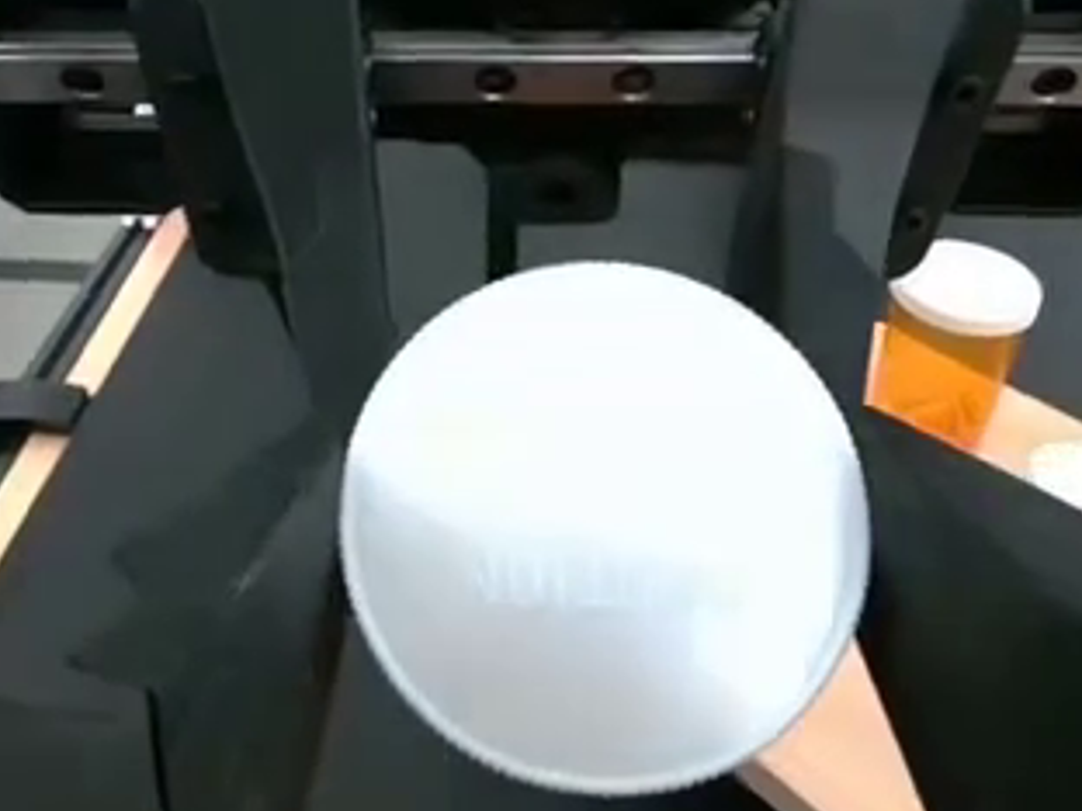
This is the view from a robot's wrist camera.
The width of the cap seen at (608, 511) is 4.4 centimeters.
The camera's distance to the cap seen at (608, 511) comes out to 9.3 centimeters.
